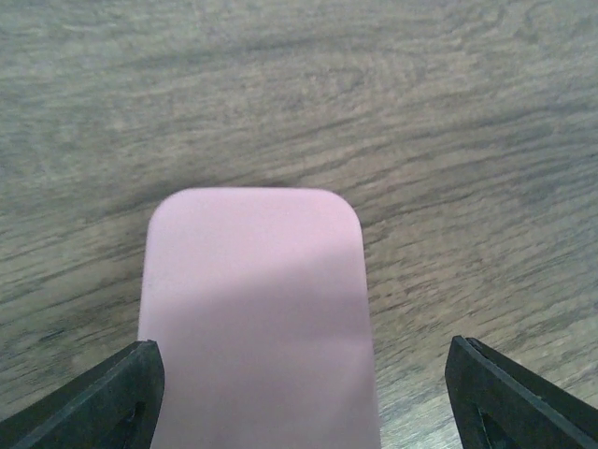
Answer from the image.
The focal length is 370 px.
The depth at pixel x=524, y=20 is 0.206 m.
Pixel x=24, y=398 lies at roughly 0.119 m from the camera.
Of pixel x=274, y=339 and pixel x=35, y=429, the camera is farther from pixel x=274, y=339.
Pixel x=33, y=378 appears at a camera distance of 0.121 m.
In this image, the depth of pixel x=534, y=349 is roughly 0.148 m.
As far as I can tell, pixel x=377, y=156 is 0.165 m from the camera.
